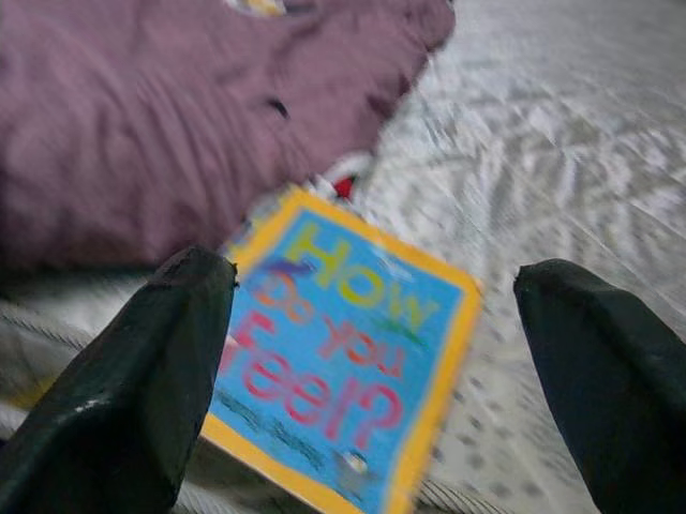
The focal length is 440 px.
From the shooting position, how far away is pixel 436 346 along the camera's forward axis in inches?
11.21

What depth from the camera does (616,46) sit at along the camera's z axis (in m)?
0.78

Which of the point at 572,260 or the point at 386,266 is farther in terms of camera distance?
the point at 572,260

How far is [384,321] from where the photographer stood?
0.29m

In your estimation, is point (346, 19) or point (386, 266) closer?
point (386, 266)

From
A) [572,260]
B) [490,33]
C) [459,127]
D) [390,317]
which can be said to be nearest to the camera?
[390,317]

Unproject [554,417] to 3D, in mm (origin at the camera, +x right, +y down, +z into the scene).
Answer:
(43, 33, 89)

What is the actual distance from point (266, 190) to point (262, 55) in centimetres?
23.6

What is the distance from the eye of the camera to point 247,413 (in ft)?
0.76

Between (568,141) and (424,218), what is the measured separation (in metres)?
0.26

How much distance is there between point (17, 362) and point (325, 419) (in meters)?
0.19

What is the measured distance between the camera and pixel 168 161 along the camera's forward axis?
29.2 cm

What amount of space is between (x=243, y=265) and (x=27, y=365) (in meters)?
0.14

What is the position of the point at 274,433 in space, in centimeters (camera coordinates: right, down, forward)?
(-3.5, 9.4, 23.0)

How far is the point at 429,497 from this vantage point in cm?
23.3

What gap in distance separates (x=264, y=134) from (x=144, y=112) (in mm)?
95

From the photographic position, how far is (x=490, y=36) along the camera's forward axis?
0.72 m

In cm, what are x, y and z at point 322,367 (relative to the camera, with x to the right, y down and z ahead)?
(-1.2, 6.7, 25.9)

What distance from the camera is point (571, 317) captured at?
0.08 metres

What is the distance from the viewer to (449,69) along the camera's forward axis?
0.61 metres

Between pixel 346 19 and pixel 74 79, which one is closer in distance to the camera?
pixel 74 79

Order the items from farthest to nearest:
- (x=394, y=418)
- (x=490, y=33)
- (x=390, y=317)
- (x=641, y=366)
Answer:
1. (x=490, y=33)
2. (x=390, y=317)
3. (x=394, y=418)
4. (x=641, y=366)
